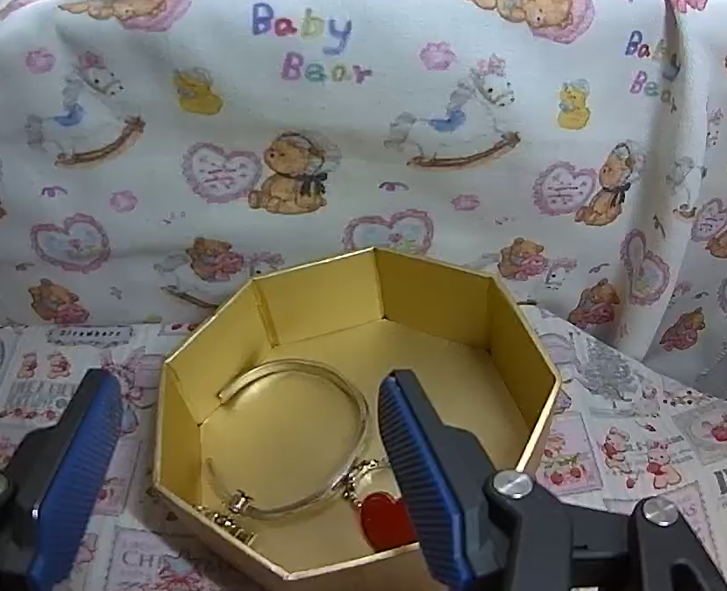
Camera-to-point (x=668, y=166) range?
A: 18 cm B: 26 cm C: 38 cm
Answer:
A: 18 cm
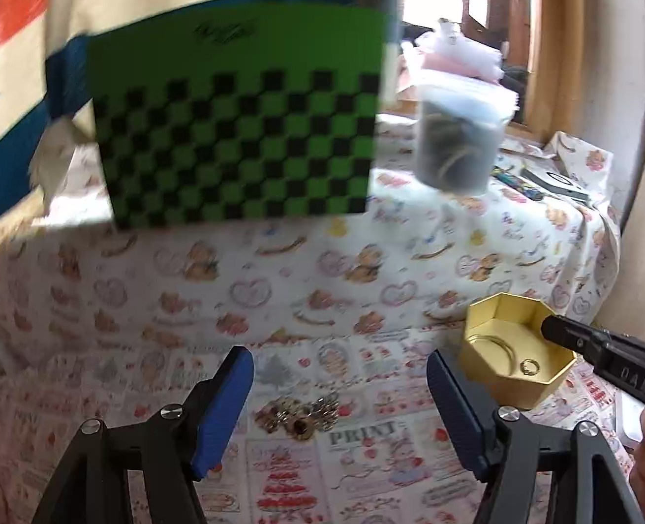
Camera-to-point (x=197, y=39) range?
A: 11 cm B: 6 cm C: 3 cm D: 22 cm
Answer:
A: 11 cm
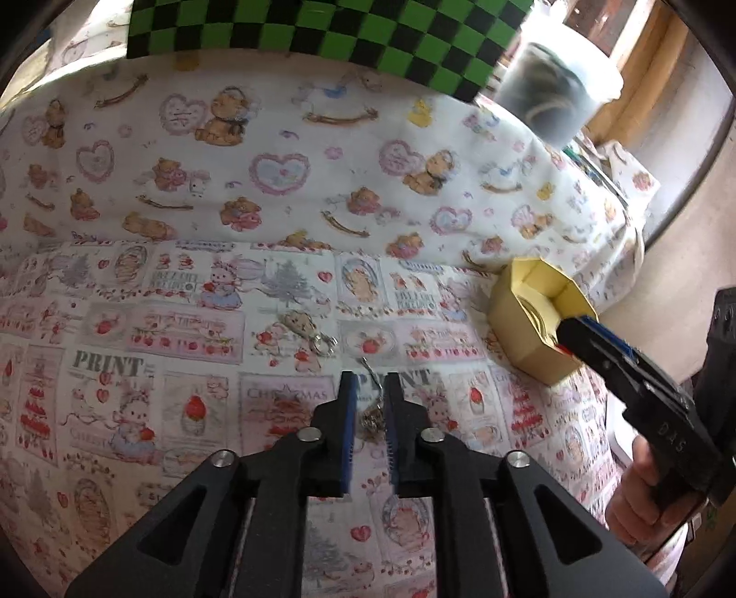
Camera-to-point (x=238, y=240) range?
A: 19 cm B: 37 cm C: 73 cm D: 145 cm
Answer:
A: 19 cm
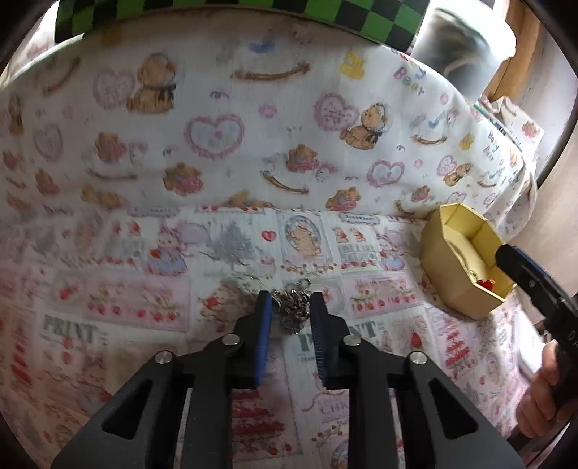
Camera-to-point (x=405, y=94) range?
A: 10 cm B: 15 cm C: 22 cm D: 7 cm
Answer:
A: 10 cm
